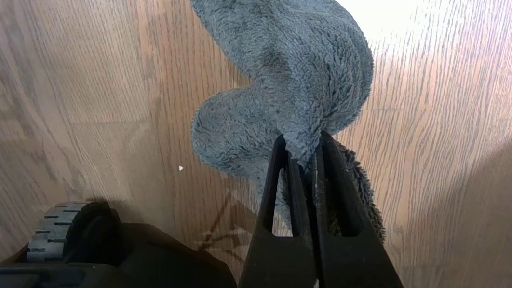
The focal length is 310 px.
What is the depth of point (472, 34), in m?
0.422
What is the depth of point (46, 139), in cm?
48.4
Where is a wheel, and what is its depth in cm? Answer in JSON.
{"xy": [66, 220], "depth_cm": 43.3}
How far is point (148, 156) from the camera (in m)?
0.493
